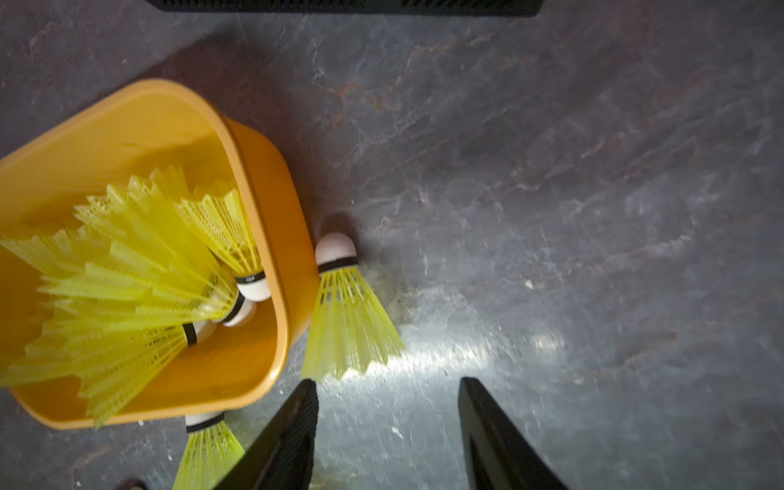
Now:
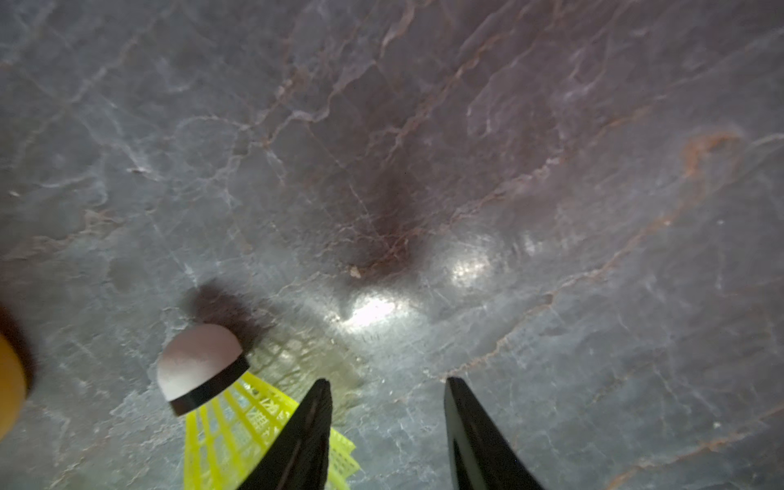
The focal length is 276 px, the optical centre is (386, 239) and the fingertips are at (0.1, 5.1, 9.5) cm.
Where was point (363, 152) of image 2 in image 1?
[554, 212]
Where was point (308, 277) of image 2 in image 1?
[497, 280]
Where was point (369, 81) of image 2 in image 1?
[568, 175]
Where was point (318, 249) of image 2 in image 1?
[509, 263]
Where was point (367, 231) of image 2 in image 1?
[544, 259]
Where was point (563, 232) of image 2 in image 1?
[689, 287]
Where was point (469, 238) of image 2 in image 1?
[615, 277]
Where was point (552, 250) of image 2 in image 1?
[679, 298]
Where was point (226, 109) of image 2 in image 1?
[480, 177]
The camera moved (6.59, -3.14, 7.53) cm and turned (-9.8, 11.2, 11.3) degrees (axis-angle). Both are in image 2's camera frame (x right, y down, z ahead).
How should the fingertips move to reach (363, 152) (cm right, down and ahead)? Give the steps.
Match in image 1: (554, 212)
Lens distortion: small
Corrected for the turn = (554, 212) rotated by (9.8, -11.2, -11.3) degrees = (480, 142)
Shift in x = 480 - 363 = 117 px
Pixels from centre = 480 - 386 = 94 px
Depth = (focal length · move right - pixels from centre · move ahead) / shift = (276 · 6.59 - 94 · 7.53) / 117 = (1818.84 - 707.82) / 117 = 1111.02 / 117 = 9.5 cm
Right of the camera ≈ -0.8 cm
Down from the camera ≈ -2.8 cm
Offset = (right, down, depth) - fingertips = (-0.8, -2.8, 9.5) - (0.1, 5.1, 9.5) = (-0.9, -7.9, 0.0) cm
Would the fingertips close on that exact spot? no
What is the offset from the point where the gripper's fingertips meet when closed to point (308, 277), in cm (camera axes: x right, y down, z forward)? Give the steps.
Match in image 1: (497, 280)
Lens distortion: small
Corrected for the turn = (497, 280) rotated by (9.8, -11.2, -11.3) degrees = (439, 216)
Shift in x = 439 - 308 = 131 px
Pixels from centre = 439 - 386 = 53 px
Depth = (focal length · move right - pixels from centre · move ahead) / shift = (276 · 6.59 - 53 · 7.53) / 131 = (1818.84 - 399.09) / 131 = 1419.75 / 131 = 10.8 cm
Right of the camera = (x - centre x) · depth / focal length = (308 - 386) · 10.8 / 276 = -3.1 cm
Down from the camera = (y - centre y) · depth / focal length = (277 - 239) · 10.8 / 276 = 1.5 cm
Offset = (right, down, depth) - fingertips = (-3.1, 1.5, 10.8) - (0.1, 5.1, 9.5) = (-3.2, -3.6, 1.3) cm
Would the fingertips close on that exact spot? no
